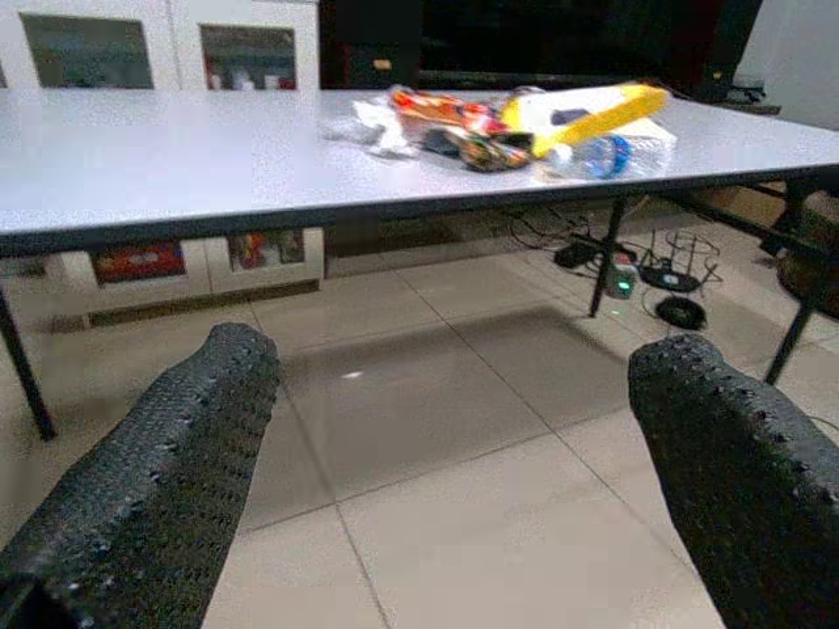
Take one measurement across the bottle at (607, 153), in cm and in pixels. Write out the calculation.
Real size: about 5.1 cm
Edge pixels: (607, 135), (607, 178)
Apparent size = 178 - 135 = 43 px
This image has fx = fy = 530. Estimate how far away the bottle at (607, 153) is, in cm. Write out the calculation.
Distance from the camera = focal length * real size / apparent size = 530 * 5.1 / 43 = 62.9 cm
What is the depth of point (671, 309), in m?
1.697
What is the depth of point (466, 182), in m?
0.572
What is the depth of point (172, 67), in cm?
124.5
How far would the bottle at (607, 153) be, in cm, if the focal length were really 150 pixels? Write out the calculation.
Distance from the camera = focal length * real size / apparent size = 150 * 5.1 / 43 = 17.8 cm
